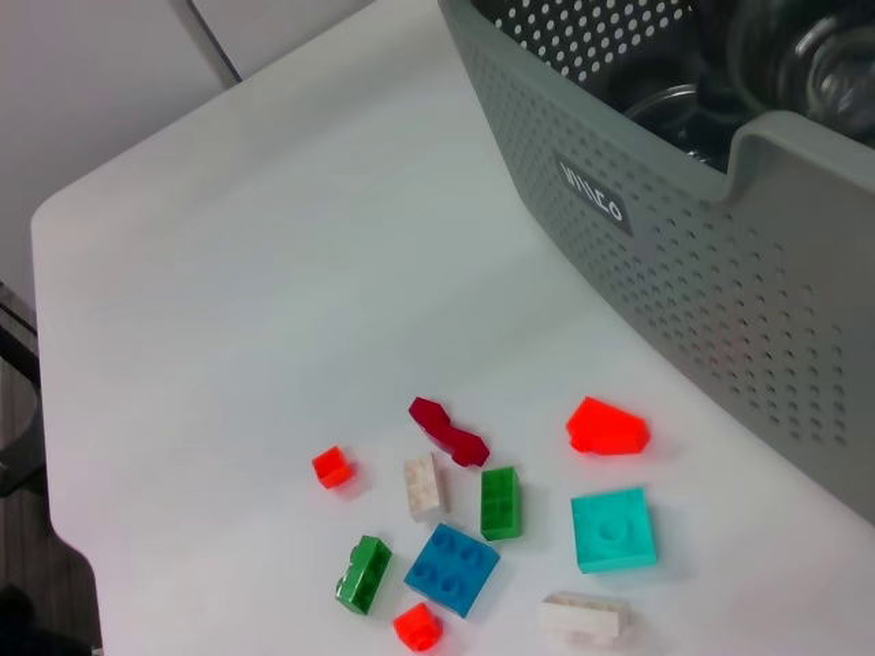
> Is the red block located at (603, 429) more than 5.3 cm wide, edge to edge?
no
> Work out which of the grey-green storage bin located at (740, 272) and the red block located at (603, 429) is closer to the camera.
Looks like the grey-green storage bin.
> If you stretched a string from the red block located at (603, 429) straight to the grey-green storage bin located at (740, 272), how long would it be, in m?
About 0.124 m, straight-line.
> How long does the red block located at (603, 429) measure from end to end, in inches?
1.4 in, roughly.
